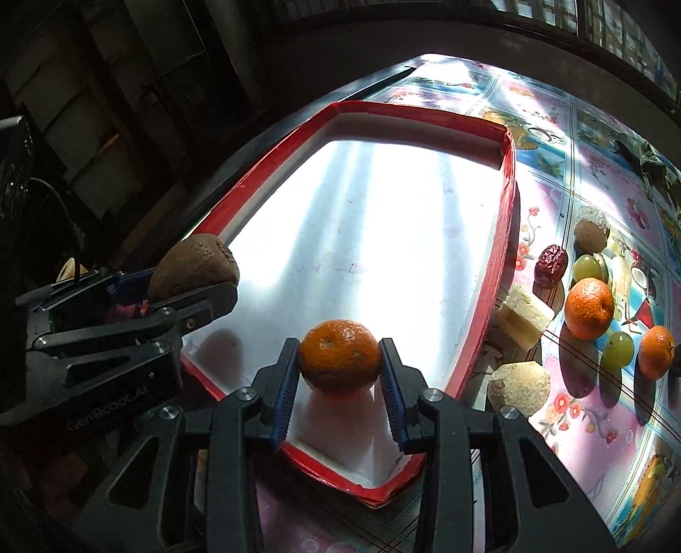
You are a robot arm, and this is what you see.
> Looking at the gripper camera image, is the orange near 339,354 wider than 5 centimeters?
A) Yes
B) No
B
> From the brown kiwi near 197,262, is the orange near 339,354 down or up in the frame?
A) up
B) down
B
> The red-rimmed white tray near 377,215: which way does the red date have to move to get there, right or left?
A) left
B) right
A
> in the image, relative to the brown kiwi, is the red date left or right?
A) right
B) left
A
